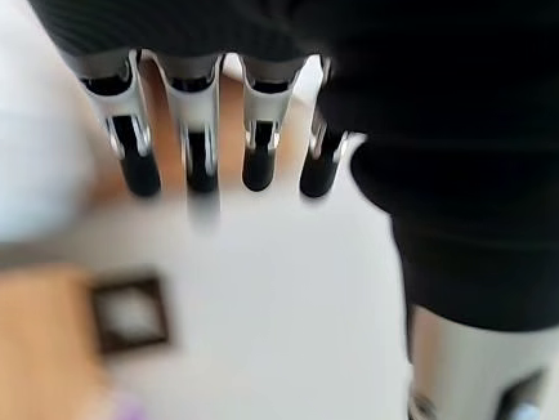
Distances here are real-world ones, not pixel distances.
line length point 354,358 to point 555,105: 0.719 metres
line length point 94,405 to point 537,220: 0.758 metres
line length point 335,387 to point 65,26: 0.734 metres
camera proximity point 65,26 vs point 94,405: point 65,26
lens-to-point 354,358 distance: 0.707 metres
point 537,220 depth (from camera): 0.063 metres
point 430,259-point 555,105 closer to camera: point 555,105
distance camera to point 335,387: 0.704 metres
